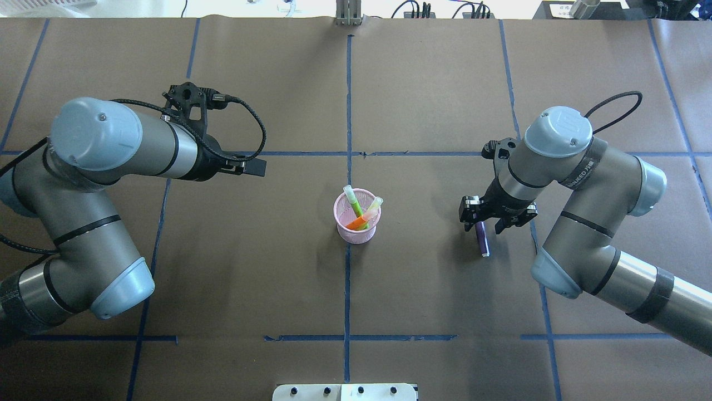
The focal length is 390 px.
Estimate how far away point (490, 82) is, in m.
0.972
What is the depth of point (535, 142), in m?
0.549
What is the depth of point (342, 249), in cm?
81.9
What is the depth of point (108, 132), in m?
0.396
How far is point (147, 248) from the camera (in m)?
0.817
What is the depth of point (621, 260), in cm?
53.0
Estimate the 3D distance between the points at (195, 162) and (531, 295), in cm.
67.4
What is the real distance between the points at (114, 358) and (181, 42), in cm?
75.8
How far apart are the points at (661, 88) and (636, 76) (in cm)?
6.6
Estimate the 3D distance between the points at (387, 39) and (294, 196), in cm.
49.3
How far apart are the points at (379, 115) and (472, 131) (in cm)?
22.5
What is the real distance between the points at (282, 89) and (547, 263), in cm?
70.9
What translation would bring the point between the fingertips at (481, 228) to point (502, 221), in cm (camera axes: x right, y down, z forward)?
3.5, -1.7, -2.6
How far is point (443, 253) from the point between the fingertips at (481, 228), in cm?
9.6
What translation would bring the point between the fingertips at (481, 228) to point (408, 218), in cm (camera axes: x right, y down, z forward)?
-15.1, -2.1, 2.8
